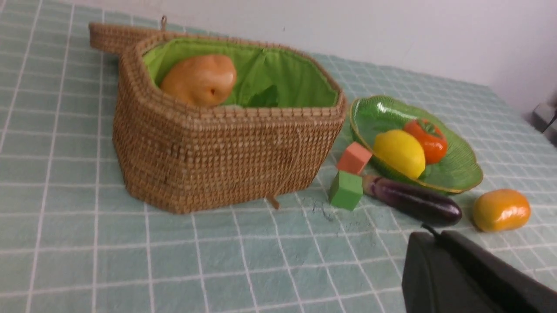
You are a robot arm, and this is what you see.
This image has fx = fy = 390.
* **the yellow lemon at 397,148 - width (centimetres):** 5.8
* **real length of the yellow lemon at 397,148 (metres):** 0.087
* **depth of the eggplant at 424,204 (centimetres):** 54.7
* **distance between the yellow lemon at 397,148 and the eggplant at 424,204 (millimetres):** 96
